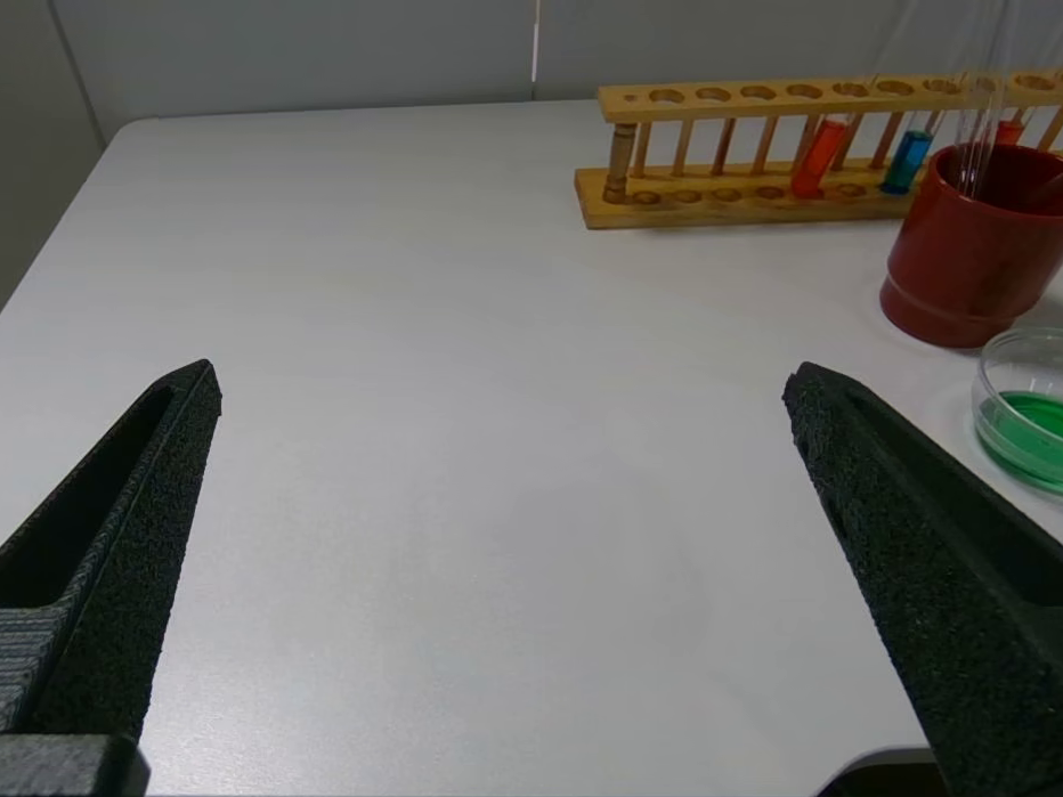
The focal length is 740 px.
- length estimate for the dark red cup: 11.3 centimeters
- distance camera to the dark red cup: 37.6 centimeters
